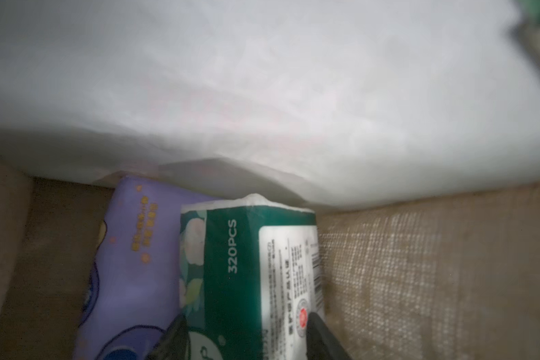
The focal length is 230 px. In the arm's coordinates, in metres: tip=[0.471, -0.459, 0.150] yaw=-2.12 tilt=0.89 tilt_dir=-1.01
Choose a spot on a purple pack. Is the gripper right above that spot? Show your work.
Purple pack: pixel (130, 308)
Going straight down, the gripper lands at: (245, 324)
Offset right in the picture ≈ -0.042 m
Offset up in the picture ≈ 0.005 m
Picture right, in the arm's axes = (cos(yaw), sin(yaw)) = (cos(-2.12), sin(-2.12)) = (-0.522, -0.853)
Picture up, in the arm's axes = (-sin(yaw), cos(yaw)) = (0.853, -0.522)
Move = offset right * picture right + offset up * picture up = -0.042 * (-0.522, -0.853) + 0.005 * (0.853, -0.522) = (0.026, 0.033) m
New position = tip + move = (0.471, -0.459) + (0.026, 0.033) = (0.497, -0.426) m
Length of the move = sqrt(0.026^2 + 0.033^2) = 0.042 m
Lined up (within 0.02 m)? 0.042 >= 0.02, so no
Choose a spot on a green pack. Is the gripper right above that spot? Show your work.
Green pack: pixel (251, 292)
Going straight down, the gripper lands at: (245, 324)
Offset right in the picture ≈ -0.004 m
Offset up in the picture ≈ 0.013 m
Picture right, in the arm's axes = (cos(yaw), sin(yaw)) = (cos(-2.12), sin(-2.12)) = (-0.522, -0.853)
Picture up, in the arm's axes = (-sin(yaw), cos(yaw)) = (0.853, -0.522)
Move = offset right * picture right + offset up * picture up = -0.004 * (-0.522, -0.853) + 0.013 * (0.853, -0.522) = (0.013, -0.003) m
New position = tip + move = (0.471, -0.459) + (0.013, -0.003) = (0.484, -0.462) m
Length of the move = sqrt(0.013^2 + (-0.003)^2) = 0.013 m
Lined up (within 0.02 m)? 0.013 < 0.02, so yes
